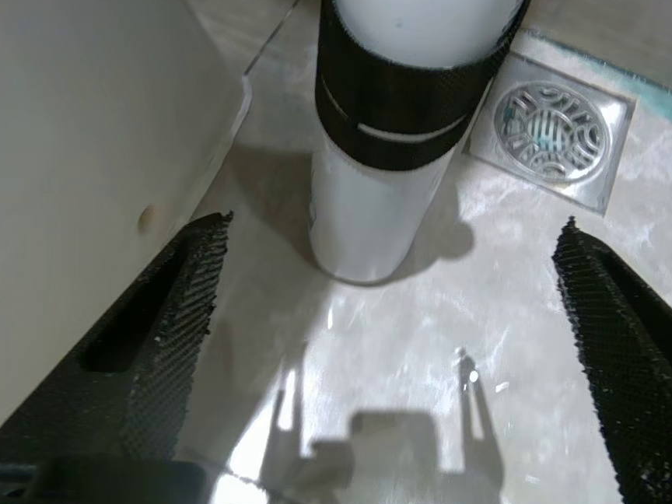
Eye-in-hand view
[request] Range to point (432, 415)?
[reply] about 285 mm
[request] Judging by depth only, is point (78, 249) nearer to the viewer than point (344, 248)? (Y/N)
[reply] Y
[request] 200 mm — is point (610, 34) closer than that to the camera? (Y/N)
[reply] N
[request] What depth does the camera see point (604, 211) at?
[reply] about 347 mm
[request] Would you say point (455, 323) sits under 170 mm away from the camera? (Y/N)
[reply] N
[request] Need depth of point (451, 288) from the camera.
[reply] about 317 mm
